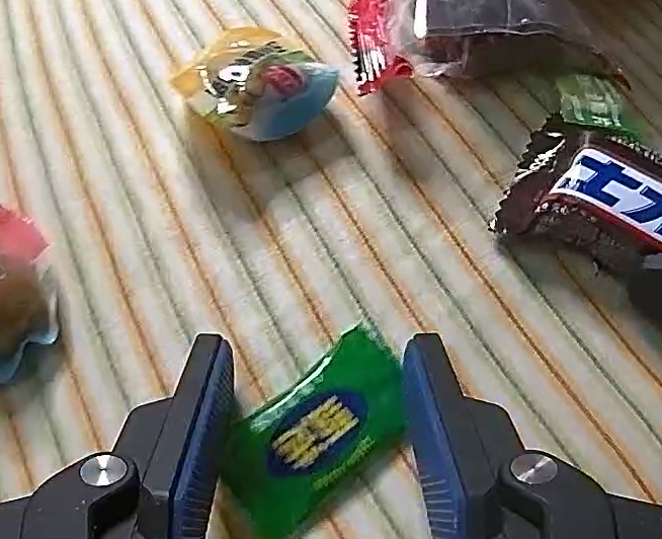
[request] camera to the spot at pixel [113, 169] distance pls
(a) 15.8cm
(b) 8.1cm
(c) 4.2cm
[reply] (a)
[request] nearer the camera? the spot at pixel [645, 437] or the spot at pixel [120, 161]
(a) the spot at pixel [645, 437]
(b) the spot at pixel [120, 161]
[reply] (a)
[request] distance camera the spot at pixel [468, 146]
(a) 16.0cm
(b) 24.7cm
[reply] (a)
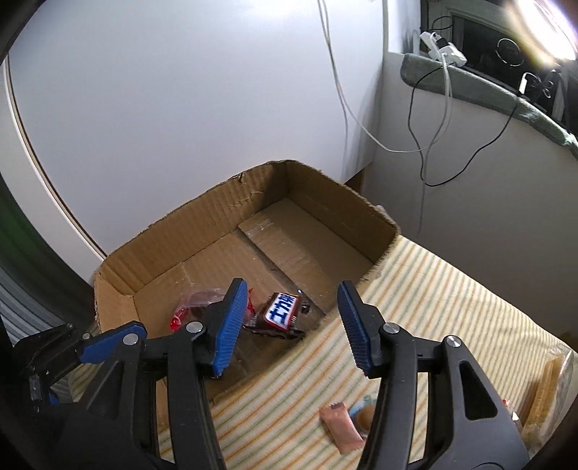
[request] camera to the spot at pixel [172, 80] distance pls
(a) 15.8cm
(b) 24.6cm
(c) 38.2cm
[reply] (a)
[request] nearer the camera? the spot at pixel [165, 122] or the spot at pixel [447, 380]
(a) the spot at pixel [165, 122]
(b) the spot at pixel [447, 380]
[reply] (b)
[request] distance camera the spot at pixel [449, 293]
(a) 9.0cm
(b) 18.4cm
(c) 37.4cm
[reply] (b)
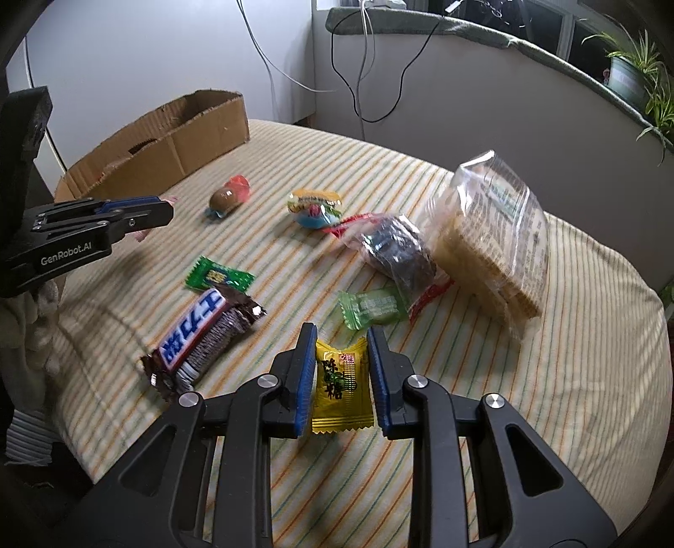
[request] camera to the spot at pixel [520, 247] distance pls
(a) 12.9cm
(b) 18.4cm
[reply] (a)
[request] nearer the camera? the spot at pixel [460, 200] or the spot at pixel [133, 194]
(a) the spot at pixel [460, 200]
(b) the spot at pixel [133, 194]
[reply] (a)
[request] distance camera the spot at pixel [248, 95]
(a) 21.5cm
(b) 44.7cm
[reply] (b)
